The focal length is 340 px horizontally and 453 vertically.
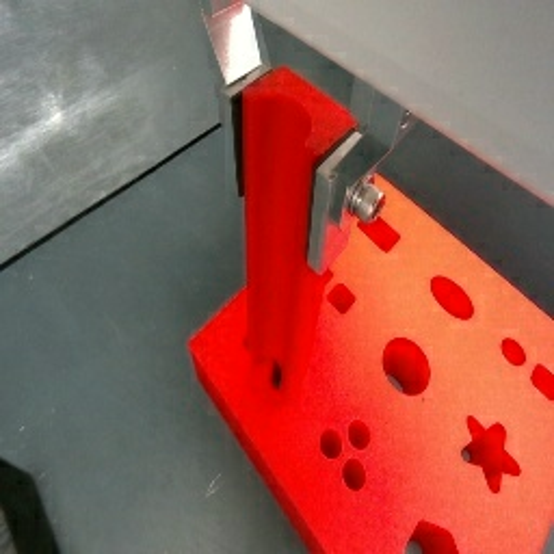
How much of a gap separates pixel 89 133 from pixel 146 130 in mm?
61

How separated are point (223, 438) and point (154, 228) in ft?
0.627

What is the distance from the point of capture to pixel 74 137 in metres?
0.365

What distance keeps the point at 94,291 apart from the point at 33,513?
0.500 ft

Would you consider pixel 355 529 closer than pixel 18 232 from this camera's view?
Yes

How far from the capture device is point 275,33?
1.530 feet

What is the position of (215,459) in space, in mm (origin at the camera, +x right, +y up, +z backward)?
(-44, -109, -266)

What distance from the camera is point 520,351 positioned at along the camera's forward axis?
0.864 feet

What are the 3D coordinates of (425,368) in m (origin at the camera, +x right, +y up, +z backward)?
(0.118, -0.053, -0.257)

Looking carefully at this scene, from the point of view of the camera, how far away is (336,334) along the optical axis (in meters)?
0.263

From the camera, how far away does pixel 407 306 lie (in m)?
0.276

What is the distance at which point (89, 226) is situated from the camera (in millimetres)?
369

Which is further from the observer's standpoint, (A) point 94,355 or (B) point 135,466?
(A) point 94,355

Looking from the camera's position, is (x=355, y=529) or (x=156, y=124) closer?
(x=355, y=529)

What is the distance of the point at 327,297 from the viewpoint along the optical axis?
28.1cm

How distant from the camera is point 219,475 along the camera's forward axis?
0.262m

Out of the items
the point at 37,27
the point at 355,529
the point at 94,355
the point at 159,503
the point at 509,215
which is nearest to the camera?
the point at 355,529

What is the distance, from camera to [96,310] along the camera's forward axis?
0.323 metres

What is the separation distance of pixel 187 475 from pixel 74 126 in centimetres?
30.0

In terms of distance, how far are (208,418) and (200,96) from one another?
30.8 centimetres

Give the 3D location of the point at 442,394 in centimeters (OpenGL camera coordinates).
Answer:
(12.5, -6.4, -24.3)

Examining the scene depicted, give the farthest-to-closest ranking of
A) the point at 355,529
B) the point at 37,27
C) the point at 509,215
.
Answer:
the point at 37,27, the point at 509,215, the point at 355,529

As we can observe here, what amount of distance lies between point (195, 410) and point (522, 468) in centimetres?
23.8
